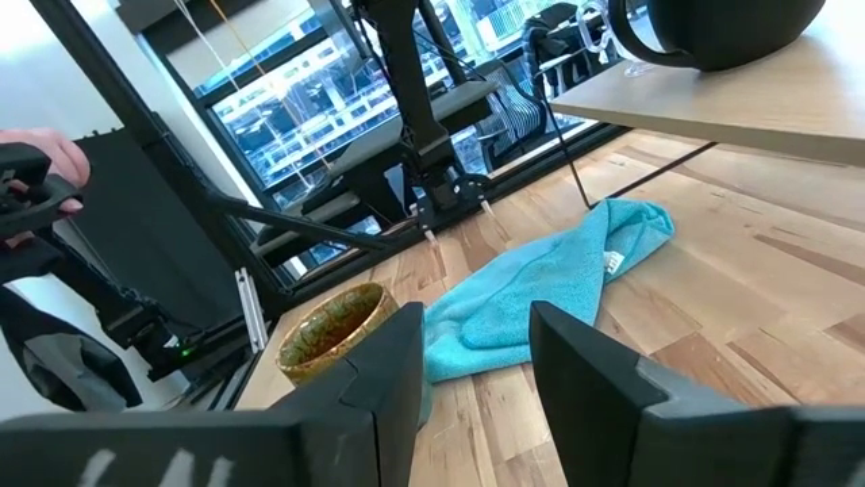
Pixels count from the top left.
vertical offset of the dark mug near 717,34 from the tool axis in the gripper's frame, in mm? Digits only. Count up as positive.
84
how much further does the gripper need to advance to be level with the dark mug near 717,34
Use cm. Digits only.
21.8
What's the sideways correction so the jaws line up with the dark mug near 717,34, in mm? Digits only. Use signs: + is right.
170
